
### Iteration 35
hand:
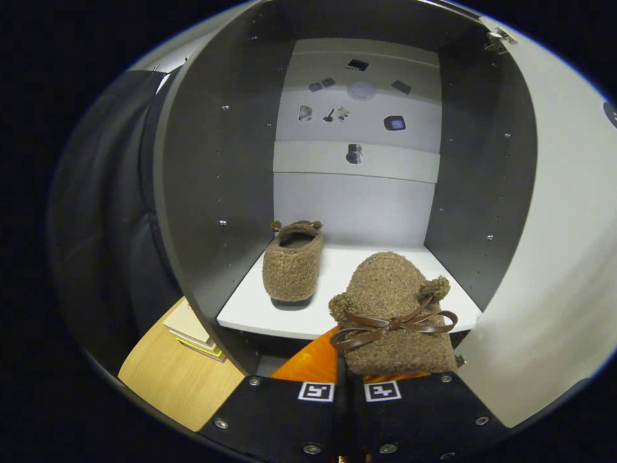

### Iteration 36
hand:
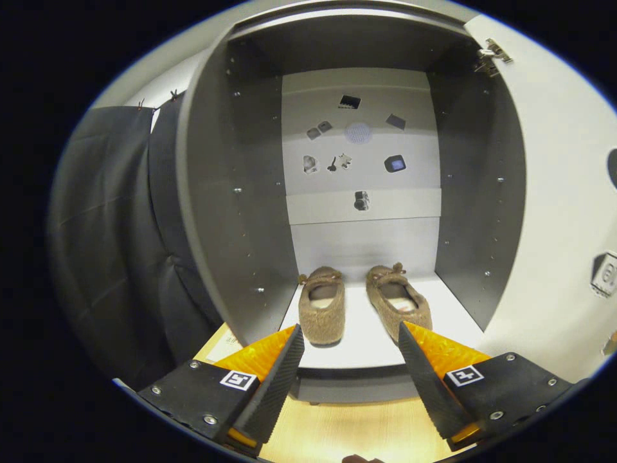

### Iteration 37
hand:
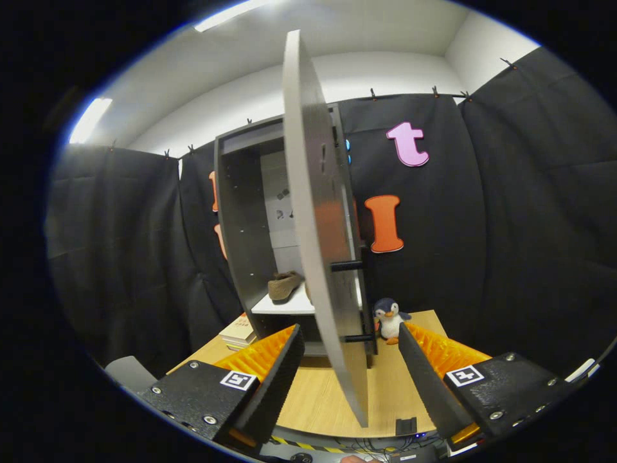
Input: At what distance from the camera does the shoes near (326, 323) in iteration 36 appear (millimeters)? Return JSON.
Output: {"estimate_mm": 261}
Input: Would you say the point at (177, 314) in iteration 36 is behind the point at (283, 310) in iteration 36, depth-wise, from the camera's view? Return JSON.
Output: {"estimate": true}
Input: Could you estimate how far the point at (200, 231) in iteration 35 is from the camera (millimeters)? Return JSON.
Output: {"estimate_mm": 203}
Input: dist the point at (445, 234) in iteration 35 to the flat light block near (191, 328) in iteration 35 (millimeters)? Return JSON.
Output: {"estimate_mm": 608}
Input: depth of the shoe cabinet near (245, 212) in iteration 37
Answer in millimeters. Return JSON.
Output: {"estimate_mm": 693}
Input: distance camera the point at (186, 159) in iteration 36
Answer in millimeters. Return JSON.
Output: {"estimate_mm": 161}
